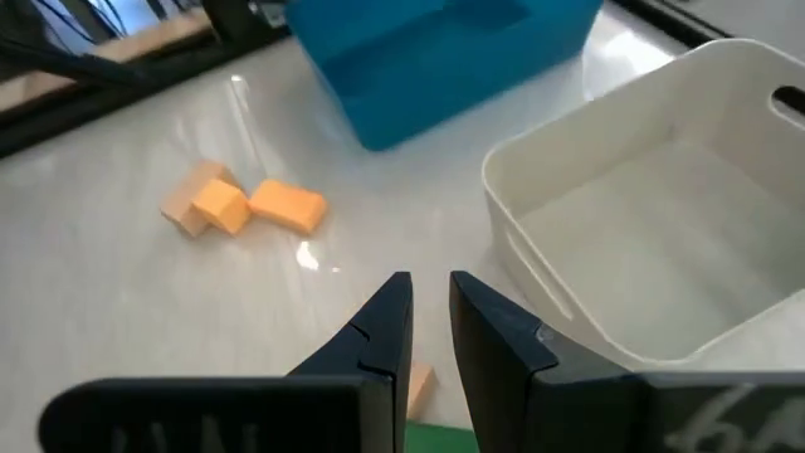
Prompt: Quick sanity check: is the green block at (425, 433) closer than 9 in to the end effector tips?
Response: yep

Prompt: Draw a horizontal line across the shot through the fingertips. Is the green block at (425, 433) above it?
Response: nope

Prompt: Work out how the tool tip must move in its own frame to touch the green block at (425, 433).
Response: right 0.1 in, down 5.0 in, forward 2.7 in

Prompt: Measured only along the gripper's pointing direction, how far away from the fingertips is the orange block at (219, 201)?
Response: about 8.2 in

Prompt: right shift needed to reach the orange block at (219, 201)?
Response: nope

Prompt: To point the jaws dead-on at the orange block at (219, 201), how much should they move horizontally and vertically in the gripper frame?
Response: left 6.0 in, down 1.6 in

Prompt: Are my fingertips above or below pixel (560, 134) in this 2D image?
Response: below

